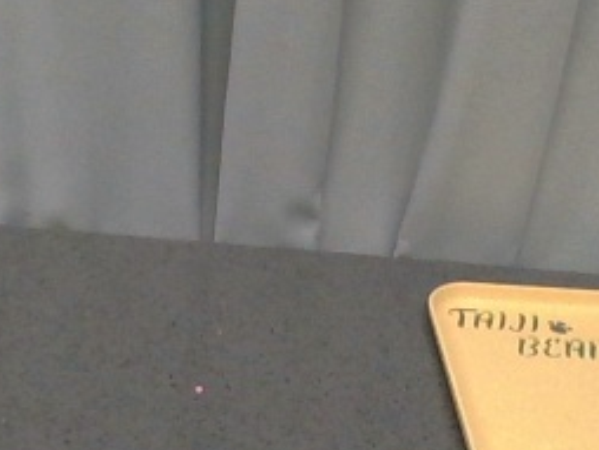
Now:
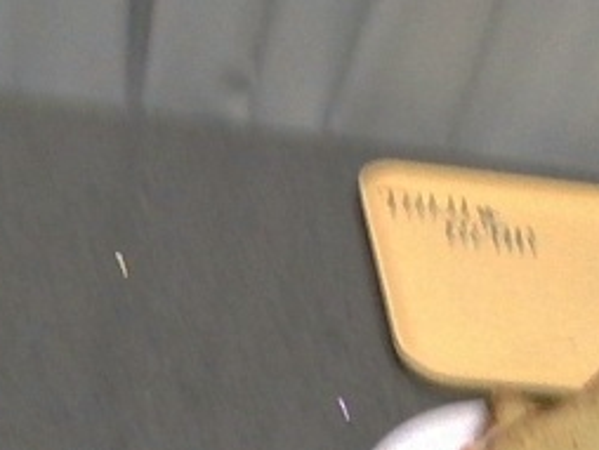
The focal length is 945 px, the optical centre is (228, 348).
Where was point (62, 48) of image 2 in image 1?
[138, 192]
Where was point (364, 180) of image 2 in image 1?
[434, 302]
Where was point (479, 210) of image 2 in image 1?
[552, 326]
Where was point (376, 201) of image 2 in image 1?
[446, 322]
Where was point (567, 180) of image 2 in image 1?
out of view
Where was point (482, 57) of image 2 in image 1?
[543, 177]
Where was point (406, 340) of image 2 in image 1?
out of view
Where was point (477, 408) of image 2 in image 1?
out of view
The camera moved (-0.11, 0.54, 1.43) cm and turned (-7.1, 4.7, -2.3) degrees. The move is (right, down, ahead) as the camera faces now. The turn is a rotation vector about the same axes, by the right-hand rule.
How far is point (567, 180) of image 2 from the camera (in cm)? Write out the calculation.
Match in image 1: out of view, so can't triangulate
Depth ≈ 72.4 cm
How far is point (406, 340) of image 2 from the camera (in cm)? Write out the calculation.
Match in image 1: out of view, so can't triangulate
Depth ≈ 54.1 cm
